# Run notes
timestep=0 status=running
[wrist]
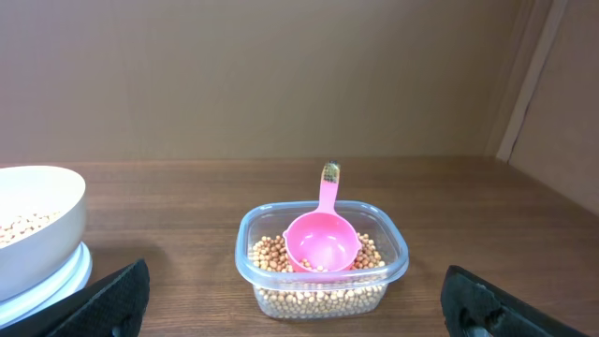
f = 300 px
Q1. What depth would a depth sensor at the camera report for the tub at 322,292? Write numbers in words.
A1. Eleven inches

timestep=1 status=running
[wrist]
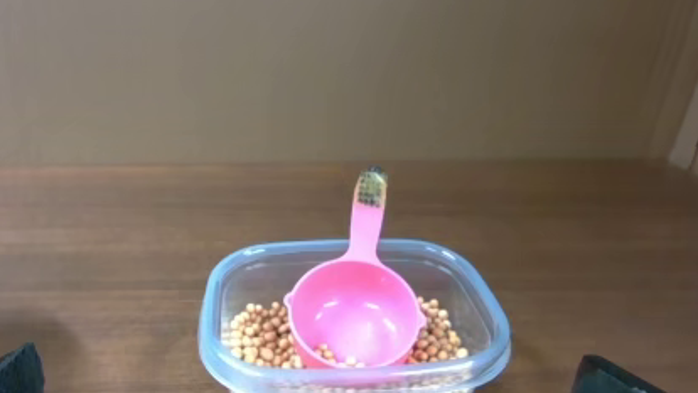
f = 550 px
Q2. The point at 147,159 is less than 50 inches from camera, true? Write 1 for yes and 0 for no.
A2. 1

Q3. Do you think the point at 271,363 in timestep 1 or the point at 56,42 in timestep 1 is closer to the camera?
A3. The point at 271,363 in timestep 1

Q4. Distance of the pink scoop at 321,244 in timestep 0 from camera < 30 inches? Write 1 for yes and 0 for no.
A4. 1

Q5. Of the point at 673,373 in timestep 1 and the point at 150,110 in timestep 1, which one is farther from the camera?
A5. The point at 150,110 in timestep 1

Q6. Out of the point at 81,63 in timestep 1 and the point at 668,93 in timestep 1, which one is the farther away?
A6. The point at 668,93 in timestep 1

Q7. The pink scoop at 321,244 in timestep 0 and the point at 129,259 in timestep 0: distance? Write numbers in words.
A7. Nine inches

